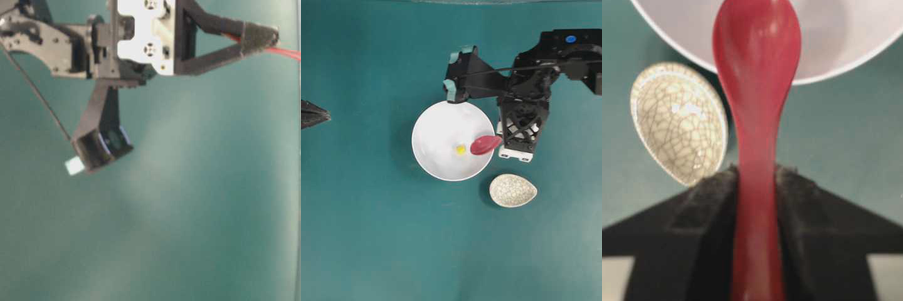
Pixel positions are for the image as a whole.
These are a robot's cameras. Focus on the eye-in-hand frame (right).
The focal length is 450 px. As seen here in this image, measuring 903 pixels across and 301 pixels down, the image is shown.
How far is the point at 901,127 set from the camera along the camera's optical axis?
0.28m

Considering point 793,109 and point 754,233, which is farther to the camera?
point 793,109

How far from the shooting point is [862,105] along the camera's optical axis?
0.28 metres

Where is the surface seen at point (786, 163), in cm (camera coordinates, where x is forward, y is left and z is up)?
(31.0, -2.3, -0.9)

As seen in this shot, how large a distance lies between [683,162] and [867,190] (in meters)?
0.13

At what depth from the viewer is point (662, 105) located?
29.4cm

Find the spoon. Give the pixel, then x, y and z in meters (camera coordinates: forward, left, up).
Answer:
(756, 52), at (0.171, -0.001, 0.037)

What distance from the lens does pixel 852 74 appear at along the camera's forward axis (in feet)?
0.88

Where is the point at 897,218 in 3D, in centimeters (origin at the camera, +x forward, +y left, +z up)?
(30.8, -10.0, -4.7)

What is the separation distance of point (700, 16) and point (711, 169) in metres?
0.11

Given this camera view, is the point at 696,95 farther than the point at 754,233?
Yes

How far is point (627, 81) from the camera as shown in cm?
31.0

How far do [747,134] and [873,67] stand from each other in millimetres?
132

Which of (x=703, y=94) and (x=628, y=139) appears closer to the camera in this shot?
(x=703, y=94)

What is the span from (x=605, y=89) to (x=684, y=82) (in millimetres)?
75

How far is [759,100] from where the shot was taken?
0.17 metres

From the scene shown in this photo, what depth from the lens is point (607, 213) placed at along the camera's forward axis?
37.6 cm

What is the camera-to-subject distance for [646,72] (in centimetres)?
26.9
